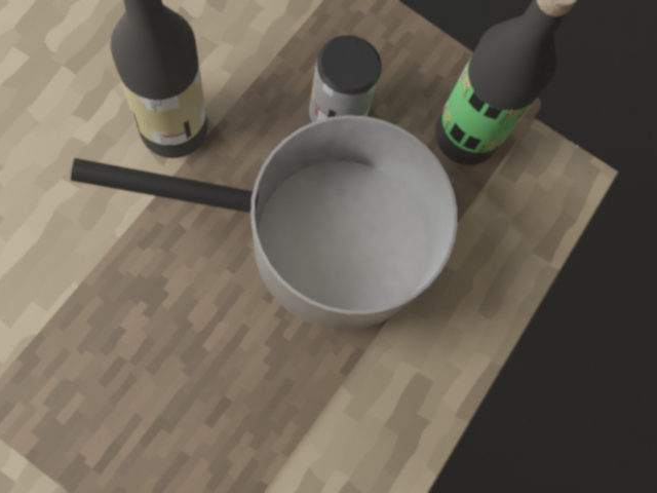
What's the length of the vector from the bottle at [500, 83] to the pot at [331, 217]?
Close to 24.5 cm.

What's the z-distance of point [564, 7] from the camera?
64.8 cm, roughly.

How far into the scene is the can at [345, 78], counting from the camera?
It's 80.8 cm away.

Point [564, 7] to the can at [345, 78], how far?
It comes to 23.6 cm.

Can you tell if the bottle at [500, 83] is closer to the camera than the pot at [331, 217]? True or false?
true

